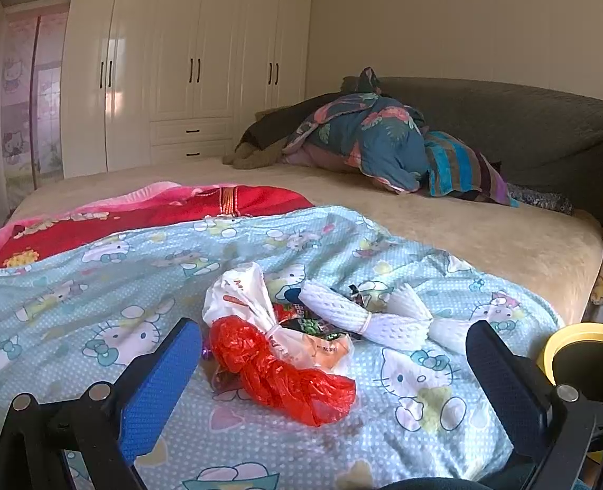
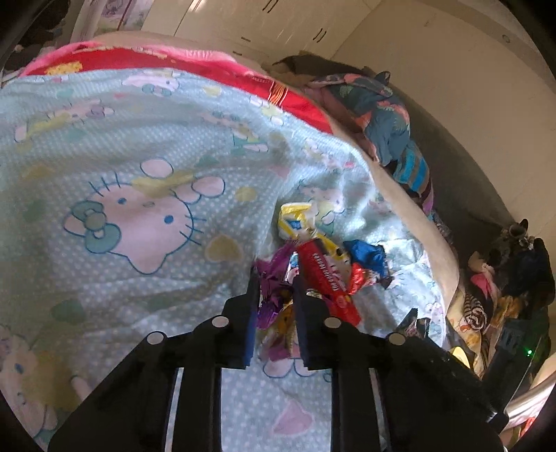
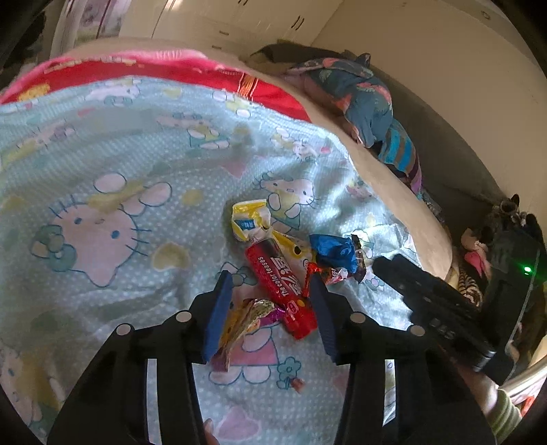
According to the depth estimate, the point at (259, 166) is 11.4 in from the camera.
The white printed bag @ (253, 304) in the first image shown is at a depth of 13.1 in.
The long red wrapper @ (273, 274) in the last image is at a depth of 6.9 in.
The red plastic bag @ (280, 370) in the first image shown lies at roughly 10.1 in from the camera.
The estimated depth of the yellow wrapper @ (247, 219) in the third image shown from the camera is 8.2 in.
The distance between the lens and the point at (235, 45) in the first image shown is 101.3 in.
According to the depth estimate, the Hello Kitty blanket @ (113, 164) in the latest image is 6.7 in from the camera.
